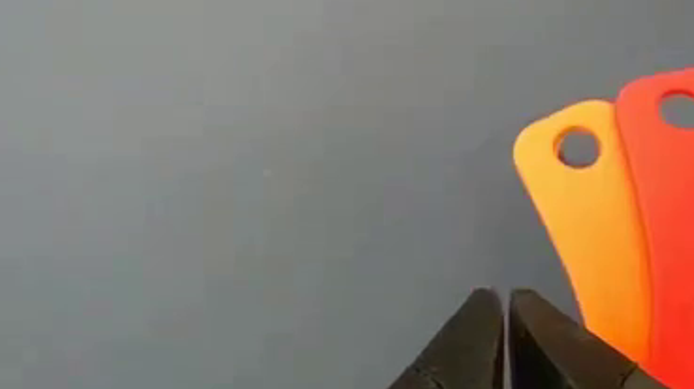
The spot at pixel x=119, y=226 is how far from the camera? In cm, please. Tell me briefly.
Roughly 19.3 cm.

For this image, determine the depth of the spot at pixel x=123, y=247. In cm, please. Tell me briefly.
Estimated at 19.2 cm.

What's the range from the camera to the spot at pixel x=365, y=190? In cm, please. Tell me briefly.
Estimated at 18.3 cm.

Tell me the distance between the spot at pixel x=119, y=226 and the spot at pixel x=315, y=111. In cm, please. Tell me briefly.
About 6.7 cm.

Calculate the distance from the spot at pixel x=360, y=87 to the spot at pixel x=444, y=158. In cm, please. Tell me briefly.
Around 3.4 cm, point to point.

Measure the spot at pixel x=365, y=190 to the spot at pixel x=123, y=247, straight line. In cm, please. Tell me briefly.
approx 7.3 cm

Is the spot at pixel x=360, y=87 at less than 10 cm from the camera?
no

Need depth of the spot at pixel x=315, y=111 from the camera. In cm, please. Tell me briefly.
Approximately 18.8 cm.

